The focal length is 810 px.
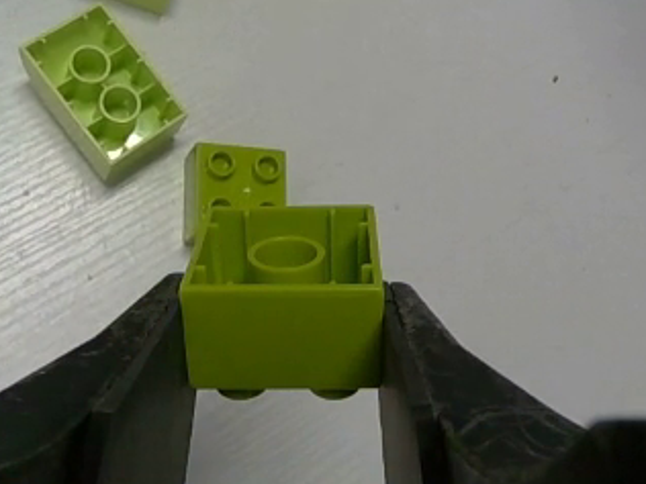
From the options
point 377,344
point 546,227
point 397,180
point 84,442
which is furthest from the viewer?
point 546,227

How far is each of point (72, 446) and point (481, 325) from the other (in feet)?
0.829

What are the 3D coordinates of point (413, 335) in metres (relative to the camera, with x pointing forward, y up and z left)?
(0.112, -0.013, -0.013)

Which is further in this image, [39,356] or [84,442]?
[39,356]

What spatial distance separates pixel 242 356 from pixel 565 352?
0.731 ft

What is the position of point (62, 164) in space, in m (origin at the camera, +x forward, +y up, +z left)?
(0.268, 0.026, 0.088)

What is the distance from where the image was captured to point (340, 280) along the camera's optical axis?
0.151 meters

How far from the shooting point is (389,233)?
0.307 meters

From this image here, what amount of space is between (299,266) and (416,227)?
17.9 centimetres

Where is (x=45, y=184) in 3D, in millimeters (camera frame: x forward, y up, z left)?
(265, 19, 92)

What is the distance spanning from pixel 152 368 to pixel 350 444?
191mm

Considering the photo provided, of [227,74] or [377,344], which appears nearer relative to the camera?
[377,344]

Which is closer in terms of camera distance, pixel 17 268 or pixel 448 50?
pixel 17 268

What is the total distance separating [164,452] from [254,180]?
0.546 feet

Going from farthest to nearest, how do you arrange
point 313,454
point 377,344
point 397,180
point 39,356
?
point 397,180, point 313,454, point 39,356, point 377,344

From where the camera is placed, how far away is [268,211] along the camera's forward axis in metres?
0.152

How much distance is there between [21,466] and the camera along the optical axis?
6.3cm

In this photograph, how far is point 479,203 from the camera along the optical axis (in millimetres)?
324

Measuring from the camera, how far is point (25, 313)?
0.836 feet

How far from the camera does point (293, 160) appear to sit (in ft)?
0.979

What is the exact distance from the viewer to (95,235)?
0.877 feet

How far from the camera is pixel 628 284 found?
1.124 feet

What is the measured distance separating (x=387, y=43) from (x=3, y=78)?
0.148 metres
